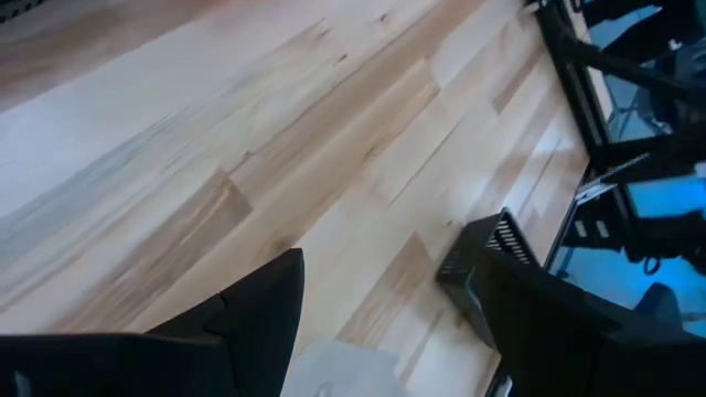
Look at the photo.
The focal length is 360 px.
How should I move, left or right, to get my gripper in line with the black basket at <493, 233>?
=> right
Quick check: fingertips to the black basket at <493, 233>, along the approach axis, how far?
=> roughly 28.4 cm
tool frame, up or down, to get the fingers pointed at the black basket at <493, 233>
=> down
